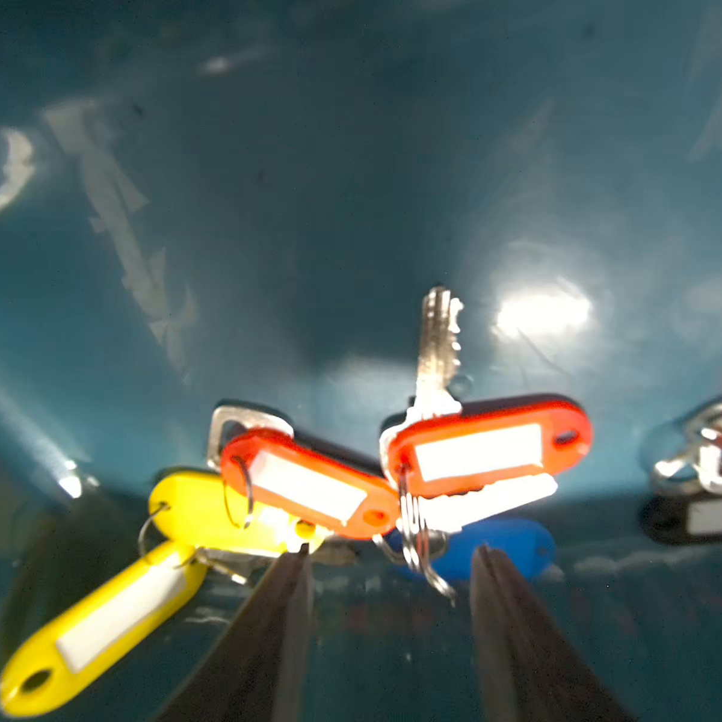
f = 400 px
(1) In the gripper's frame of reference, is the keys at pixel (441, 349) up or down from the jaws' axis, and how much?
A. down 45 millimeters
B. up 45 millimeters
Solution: B
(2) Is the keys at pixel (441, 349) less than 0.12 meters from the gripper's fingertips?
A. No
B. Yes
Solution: B
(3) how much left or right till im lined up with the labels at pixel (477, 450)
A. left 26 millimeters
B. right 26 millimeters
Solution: B
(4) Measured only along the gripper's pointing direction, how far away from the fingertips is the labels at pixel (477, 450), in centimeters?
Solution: 2.3 centimeters
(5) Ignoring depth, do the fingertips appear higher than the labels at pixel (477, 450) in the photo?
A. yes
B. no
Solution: B
